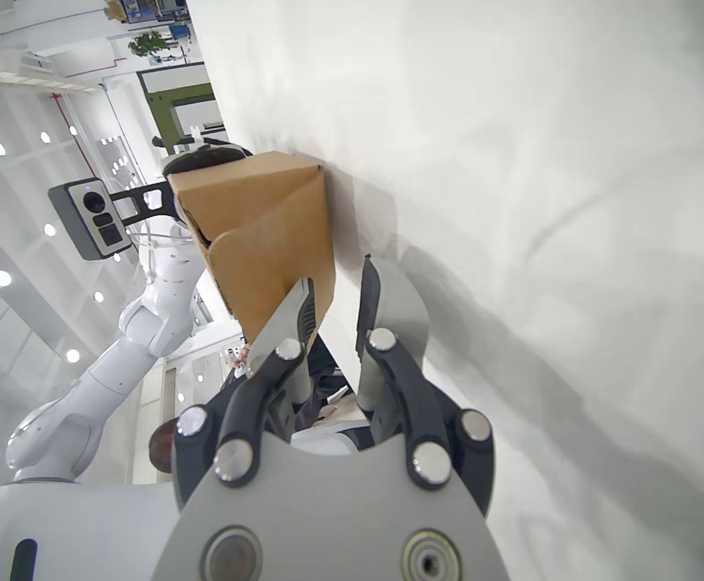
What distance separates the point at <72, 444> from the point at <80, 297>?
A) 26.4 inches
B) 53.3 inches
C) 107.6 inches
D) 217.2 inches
D

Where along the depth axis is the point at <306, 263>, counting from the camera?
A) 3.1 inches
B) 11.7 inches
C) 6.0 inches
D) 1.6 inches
C

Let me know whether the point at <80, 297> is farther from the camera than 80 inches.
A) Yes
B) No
A

